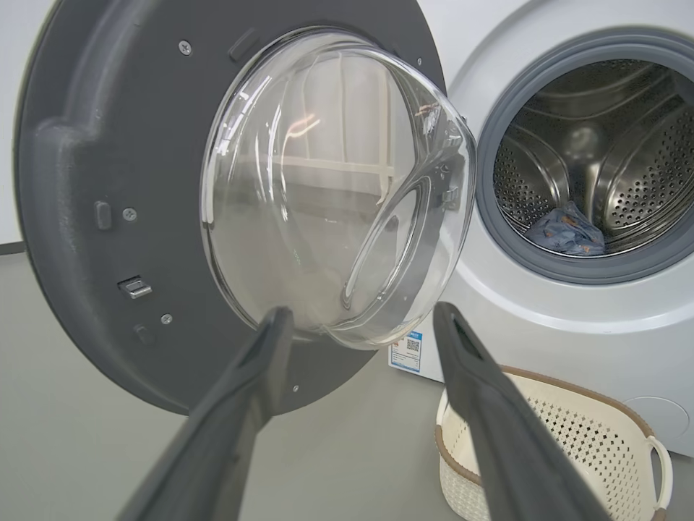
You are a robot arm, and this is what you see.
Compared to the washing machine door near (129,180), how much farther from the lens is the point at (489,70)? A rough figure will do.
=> 23 cm
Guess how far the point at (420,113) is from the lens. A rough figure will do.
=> 33 cm
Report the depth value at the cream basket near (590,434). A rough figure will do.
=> 51 cm
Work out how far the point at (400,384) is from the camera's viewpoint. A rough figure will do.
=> 72 cm
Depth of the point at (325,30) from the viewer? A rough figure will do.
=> 26 cm
